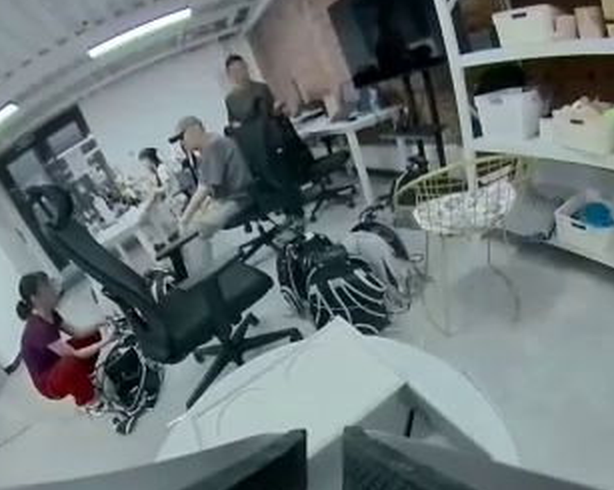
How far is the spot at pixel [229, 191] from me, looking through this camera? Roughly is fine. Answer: ~2.1m
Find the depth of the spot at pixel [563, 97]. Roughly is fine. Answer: ~1.3m
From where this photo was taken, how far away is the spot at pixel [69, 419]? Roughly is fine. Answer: ~1.5m
